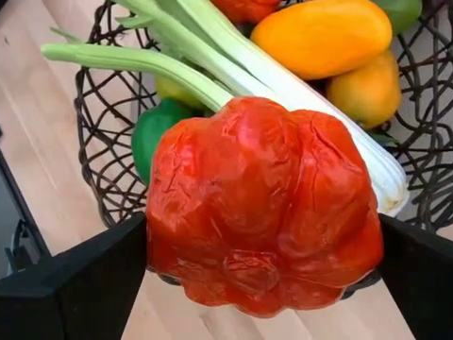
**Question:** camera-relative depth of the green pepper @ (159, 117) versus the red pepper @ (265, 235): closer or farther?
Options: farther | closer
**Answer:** farther

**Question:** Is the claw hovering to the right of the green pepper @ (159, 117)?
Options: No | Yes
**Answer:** Yes

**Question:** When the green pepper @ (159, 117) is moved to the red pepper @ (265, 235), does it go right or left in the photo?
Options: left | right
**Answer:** right

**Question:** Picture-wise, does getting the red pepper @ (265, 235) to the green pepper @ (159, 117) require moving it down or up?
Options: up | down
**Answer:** up

